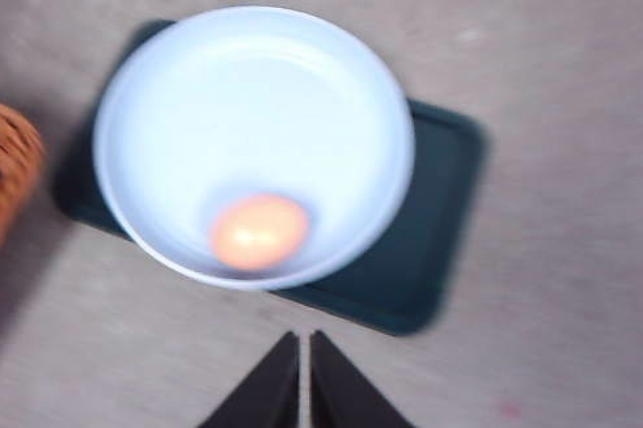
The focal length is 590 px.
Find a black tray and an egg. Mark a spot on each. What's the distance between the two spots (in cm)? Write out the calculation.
Black tray: at (390, 289), depth ≈ 38.6 cm
Egg: at (259, 231), depth ≈ 35.1 cm
Gap in the image plane ≈ 9.2 cm
Depth gap = 38.6 - 35.1 = 3.5 cm
Straight-line distance = √(gap in the image plane² + depth gap²) = √(9.2² + 3.5²) = 9.8 cm
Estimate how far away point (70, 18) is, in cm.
44.6
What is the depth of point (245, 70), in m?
0.428
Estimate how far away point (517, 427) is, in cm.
36.3
